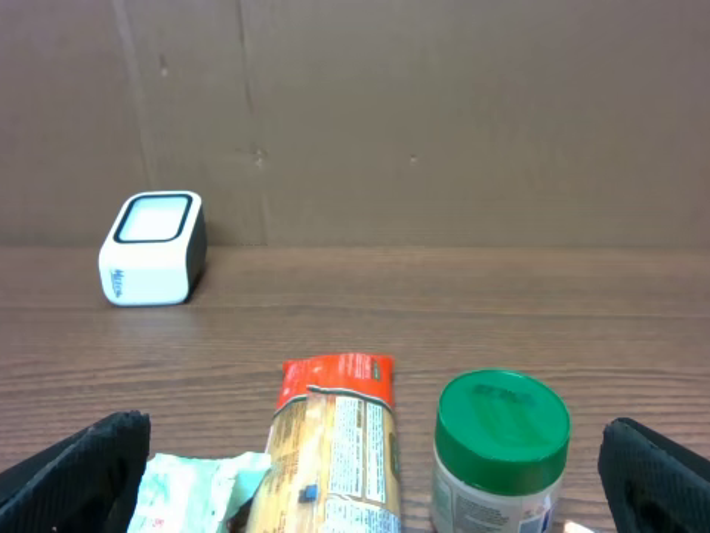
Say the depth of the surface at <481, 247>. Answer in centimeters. 61.7
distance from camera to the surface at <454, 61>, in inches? 20.9
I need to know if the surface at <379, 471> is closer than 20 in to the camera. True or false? true
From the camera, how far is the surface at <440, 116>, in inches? 22.0
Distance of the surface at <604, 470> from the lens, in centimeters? 9.2
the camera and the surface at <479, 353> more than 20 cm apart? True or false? true
